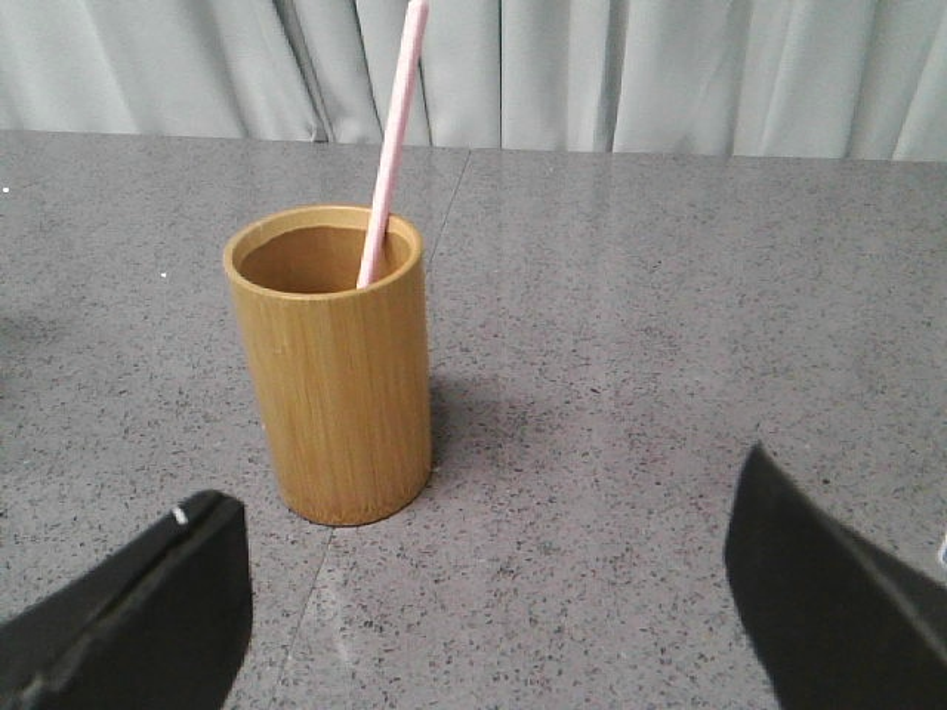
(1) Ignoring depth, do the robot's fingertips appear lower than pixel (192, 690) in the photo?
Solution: No
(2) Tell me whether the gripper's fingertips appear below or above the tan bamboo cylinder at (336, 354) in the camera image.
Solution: Below
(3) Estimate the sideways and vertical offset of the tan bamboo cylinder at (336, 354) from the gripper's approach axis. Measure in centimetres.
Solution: Left: 5.6 cm and down: 3.6 cm
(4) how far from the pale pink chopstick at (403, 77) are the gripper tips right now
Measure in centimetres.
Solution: About 22.7 cm
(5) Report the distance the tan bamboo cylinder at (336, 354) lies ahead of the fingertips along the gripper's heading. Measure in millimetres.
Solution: About 169 mm
